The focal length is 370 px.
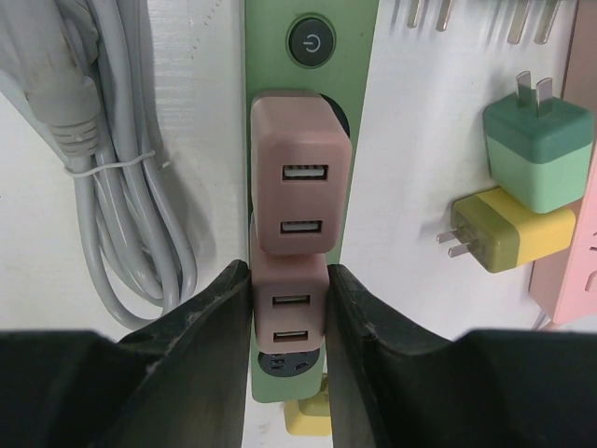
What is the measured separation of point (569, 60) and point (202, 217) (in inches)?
7.65

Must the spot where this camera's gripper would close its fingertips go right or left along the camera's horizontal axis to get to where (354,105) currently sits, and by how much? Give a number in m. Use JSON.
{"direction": "right", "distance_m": 0.025}

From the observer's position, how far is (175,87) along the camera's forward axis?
153mm

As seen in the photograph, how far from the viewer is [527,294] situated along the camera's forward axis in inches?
10.57

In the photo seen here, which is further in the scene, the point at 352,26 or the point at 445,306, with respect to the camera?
the point at 445,306

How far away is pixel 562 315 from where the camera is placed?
9.55 inches

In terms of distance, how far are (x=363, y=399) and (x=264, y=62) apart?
108 millimetres

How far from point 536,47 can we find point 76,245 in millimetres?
244

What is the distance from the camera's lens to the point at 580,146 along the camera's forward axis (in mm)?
152

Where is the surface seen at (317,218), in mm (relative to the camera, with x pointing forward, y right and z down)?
(105, 6, -1)

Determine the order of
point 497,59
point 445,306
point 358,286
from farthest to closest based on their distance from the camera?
point 445,306 > point 497,59 > point 358,286

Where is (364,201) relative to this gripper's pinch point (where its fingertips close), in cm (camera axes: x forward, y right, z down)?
(5.0, 4.0, -2.9)

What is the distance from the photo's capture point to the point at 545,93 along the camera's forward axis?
15.1 cm

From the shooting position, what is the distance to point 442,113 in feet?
0.586

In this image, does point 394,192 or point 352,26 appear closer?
point 352,26

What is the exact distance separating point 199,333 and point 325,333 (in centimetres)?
7.5

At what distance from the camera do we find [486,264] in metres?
0.190

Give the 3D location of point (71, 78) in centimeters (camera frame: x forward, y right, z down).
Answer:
(11.1, -6.9, -4.3)

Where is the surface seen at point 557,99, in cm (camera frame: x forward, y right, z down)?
(16.0, 11.6, -5.4)

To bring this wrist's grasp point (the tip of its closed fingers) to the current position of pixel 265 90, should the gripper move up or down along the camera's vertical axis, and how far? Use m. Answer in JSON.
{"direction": "up", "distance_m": 0.065}

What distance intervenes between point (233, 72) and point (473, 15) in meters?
0.106

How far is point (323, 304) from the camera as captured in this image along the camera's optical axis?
0.404 ft

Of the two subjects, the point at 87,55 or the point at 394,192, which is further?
the point at 394,192

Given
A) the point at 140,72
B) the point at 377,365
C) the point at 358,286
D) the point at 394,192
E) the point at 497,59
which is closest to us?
the point at 377,365

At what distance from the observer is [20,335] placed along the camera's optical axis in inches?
1.31

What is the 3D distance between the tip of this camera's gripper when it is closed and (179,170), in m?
0.072

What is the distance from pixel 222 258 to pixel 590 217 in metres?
0.202
